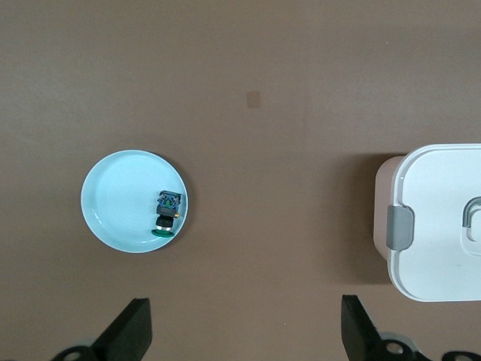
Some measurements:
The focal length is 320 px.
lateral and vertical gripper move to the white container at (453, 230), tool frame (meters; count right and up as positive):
0.277, -0.038
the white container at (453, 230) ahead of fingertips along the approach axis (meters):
0.297
